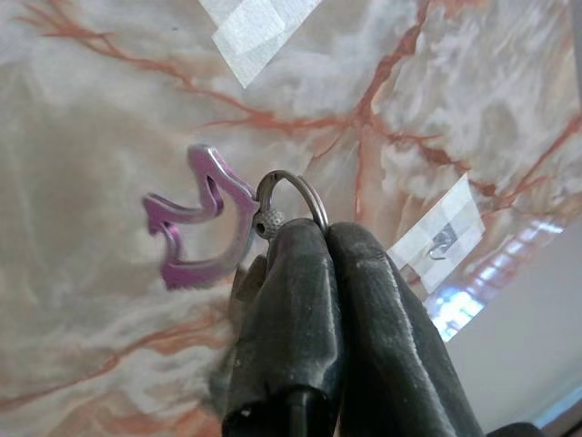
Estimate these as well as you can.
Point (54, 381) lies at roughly 26 cm from the camera.
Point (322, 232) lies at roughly 9 cm from the camera.
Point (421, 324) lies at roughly 6 cm from the camera.
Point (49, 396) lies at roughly 26 cm from the camera.
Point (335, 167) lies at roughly 28 cm from the camera.
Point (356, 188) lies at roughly 30 cm from the camera.
